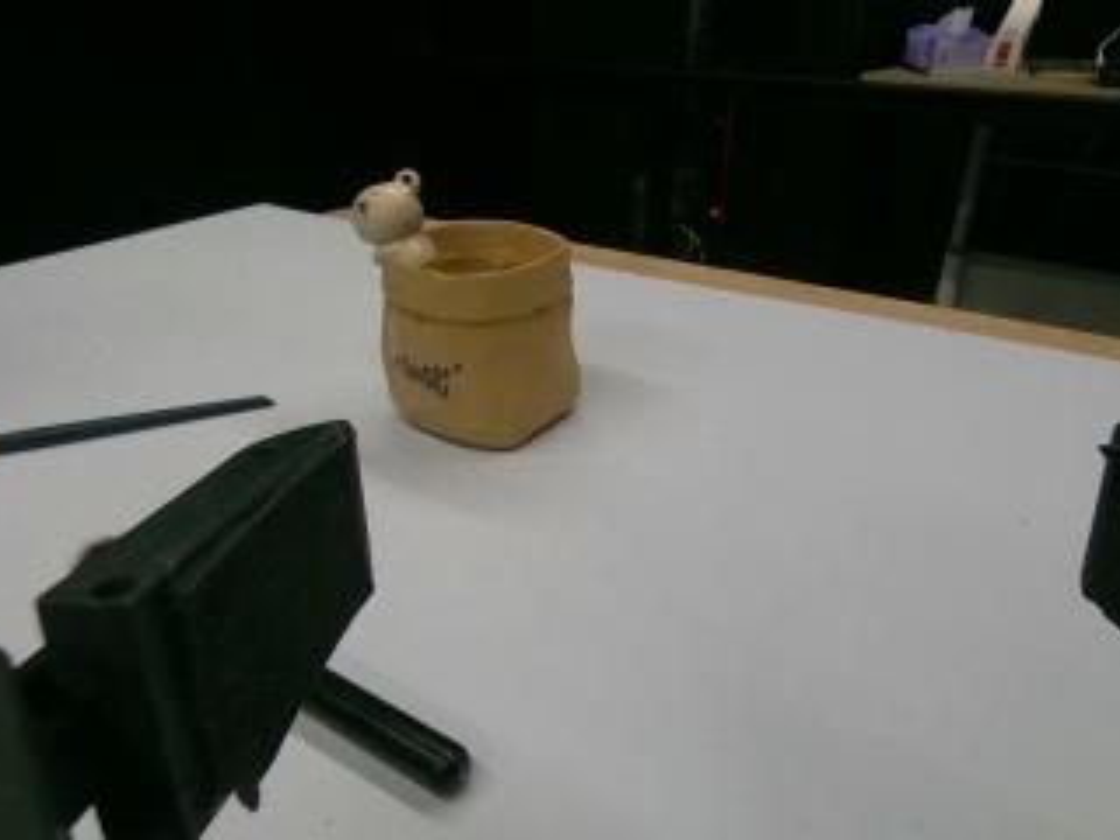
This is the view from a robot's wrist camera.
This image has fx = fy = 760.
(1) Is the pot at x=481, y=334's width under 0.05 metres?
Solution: No.
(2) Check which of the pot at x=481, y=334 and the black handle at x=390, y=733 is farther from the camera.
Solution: The pot.
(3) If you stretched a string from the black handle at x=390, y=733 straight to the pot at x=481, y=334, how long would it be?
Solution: 6.0 inches.
